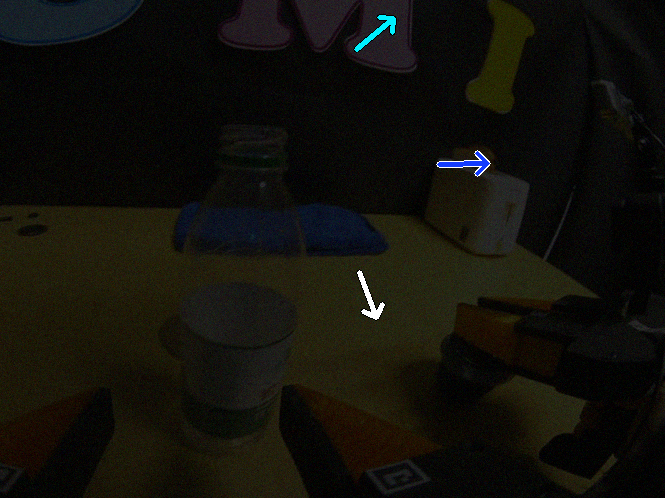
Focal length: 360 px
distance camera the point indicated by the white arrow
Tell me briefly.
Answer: 0.432 meters.
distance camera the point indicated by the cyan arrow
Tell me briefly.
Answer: It's 0.519 meters away.
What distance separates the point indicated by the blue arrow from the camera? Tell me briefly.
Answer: Close to 0.696 meters.
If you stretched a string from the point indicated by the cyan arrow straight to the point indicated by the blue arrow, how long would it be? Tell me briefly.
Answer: Just about 0.370 meters.
